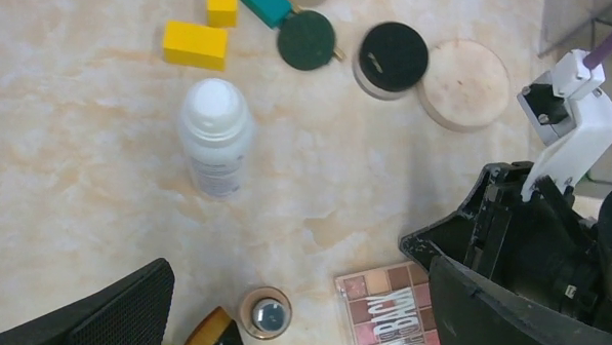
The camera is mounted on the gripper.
With one ping from a sonar on the camera, would it pick up the echo off the beige disc after the one off the white bottle near (215, 120)?

yes

If a scanner moves across this frame left to right, which of the beige disc or the white bottle near (215, 120) gets scanned earlier?

the white bottle

In a left-right flipped copy of this picture, which side would the white bottle near (215, 120) be on relative to the beige disc, right or left?

right

Suppose the beige disc were placed in the white bottle near (215, 120)'s spot. Would it appear larger in the camera image than it does now?

yes

